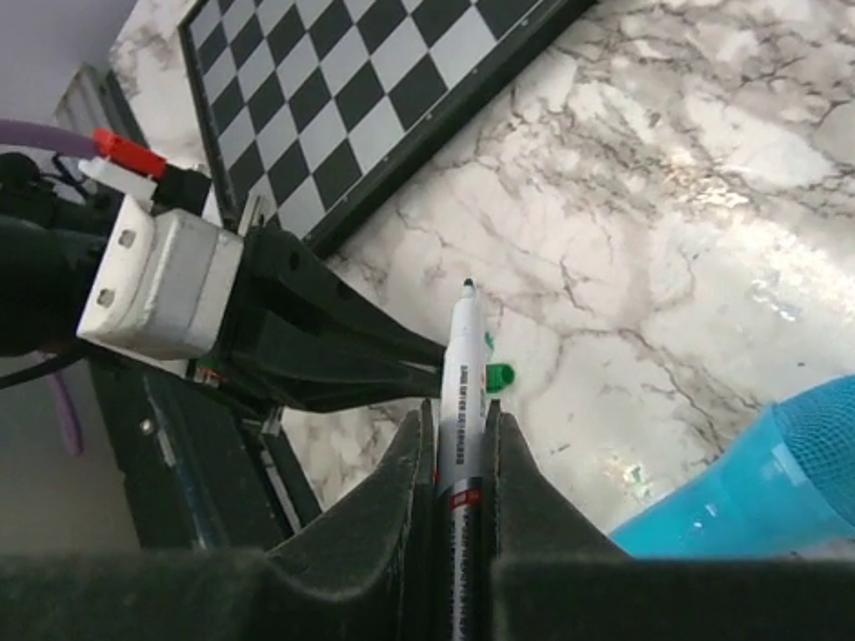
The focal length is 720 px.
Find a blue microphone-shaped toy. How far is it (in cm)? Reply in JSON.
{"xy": [830, 457], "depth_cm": 21.5}
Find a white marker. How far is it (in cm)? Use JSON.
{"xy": [462, 386], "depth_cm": 15.0}
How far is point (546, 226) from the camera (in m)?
0.356
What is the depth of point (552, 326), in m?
0.341
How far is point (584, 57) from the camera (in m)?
0.365
